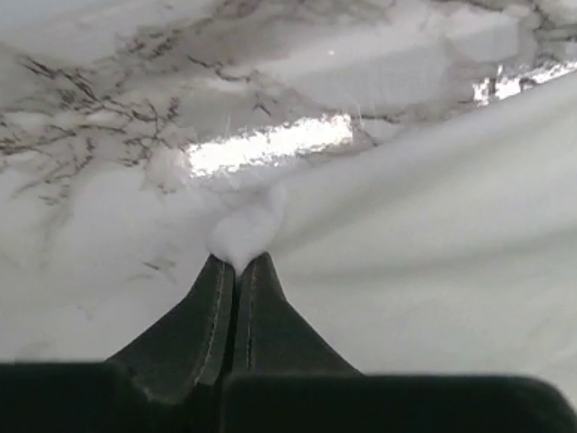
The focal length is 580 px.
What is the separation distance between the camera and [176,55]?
25.9 cm

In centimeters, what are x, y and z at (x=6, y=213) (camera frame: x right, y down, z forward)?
(-13.2, -0.1, 26.6)

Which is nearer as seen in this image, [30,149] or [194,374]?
[194,374]

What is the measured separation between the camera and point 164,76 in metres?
0.260

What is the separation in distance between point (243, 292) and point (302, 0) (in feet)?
0.598

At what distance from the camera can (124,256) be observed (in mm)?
266

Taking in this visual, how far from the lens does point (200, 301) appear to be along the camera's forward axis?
106 millimetres

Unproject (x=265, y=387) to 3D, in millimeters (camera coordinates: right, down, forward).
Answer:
(-1, 10, 33)

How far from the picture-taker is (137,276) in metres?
0.267

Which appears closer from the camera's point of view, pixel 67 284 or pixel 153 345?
pixel 153 345

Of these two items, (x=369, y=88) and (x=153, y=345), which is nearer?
(x=153, y=345)

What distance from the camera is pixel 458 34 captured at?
0.837ft

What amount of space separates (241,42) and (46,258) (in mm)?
134

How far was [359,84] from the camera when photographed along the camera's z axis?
25.8 cm

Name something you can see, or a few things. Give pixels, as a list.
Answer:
- t-shirt (503,200)

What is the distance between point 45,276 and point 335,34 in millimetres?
173

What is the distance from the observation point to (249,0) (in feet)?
0.842

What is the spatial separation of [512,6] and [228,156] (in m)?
0.141
